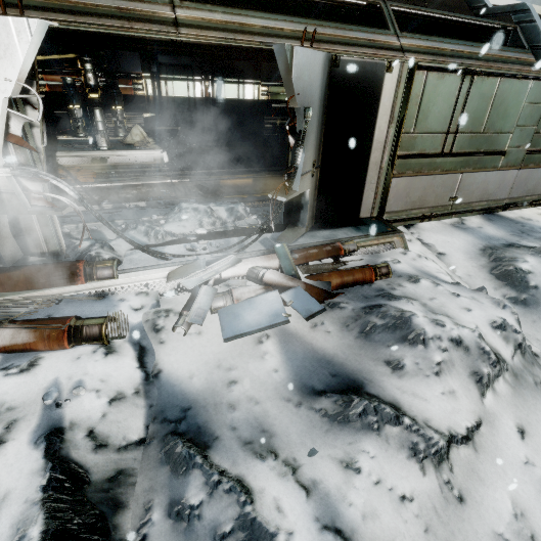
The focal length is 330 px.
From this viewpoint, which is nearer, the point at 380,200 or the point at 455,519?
the point at 455,519

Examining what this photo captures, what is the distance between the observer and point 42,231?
4510 mm

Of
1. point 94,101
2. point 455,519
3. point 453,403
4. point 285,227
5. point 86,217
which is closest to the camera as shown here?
point 455,519

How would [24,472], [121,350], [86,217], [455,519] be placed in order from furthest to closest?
[86,217] > [121,350] > [455,519] > [24,472]

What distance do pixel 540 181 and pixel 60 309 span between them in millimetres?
10048

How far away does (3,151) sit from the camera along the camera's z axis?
12.9ft

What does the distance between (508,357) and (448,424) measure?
4.71 feet

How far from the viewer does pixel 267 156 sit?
11399mm

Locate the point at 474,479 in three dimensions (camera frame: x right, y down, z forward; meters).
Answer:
(1.75, 1.78, 2.80)

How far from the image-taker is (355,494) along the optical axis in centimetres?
251

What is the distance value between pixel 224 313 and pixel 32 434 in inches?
78.3

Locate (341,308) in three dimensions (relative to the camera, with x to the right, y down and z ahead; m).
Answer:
(0.92, 0.48, 4.21)

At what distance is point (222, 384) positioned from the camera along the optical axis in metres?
3.47

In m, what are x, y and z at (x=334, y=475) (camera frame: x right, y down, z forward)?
(0.51, 1.60, 2.64)

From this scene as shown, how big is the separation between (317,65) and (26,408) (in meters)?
4.84

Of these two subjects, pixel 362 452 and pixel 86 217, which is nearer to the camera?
pixel 362 452

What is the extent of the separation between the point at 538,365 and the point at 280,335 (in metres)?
3.29

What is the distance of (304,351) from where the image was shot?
3.85 meters

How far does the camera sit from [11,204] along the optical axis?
3.80m

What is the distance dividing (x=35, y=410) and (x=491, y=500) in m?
3.86

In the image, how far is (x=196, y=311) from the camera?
393cm

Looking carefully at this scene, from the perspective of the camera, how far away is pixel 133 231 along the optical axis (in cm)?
520
